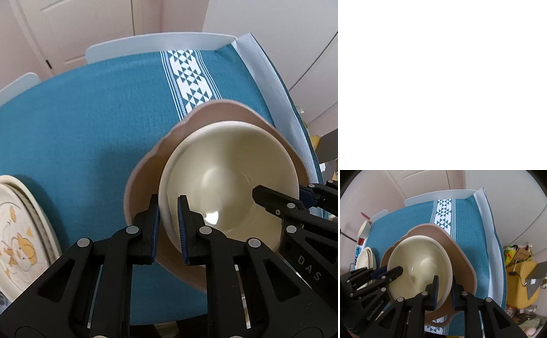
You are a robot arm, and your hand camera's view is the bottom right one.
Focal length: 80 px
What is the depth value of the tan plate at (x=462, y=259), in meters? No need to be exact.
Answer:
about 0.10m
Tell me if the spot at (x=478, y=260) is farther away than the spot at (x=431, y=299).
Answer:
yes
How much is the distance from the spot at (x=500, y=291) to the tan plate at (x=462, y=259), in meters? No need to be exact.
Answer:
about 0.09m
Which is the more distant of the spot at (x=500, y=291) and the spot at (x=427, y=200)?
Answer:
the spot at (x=427, y=200)
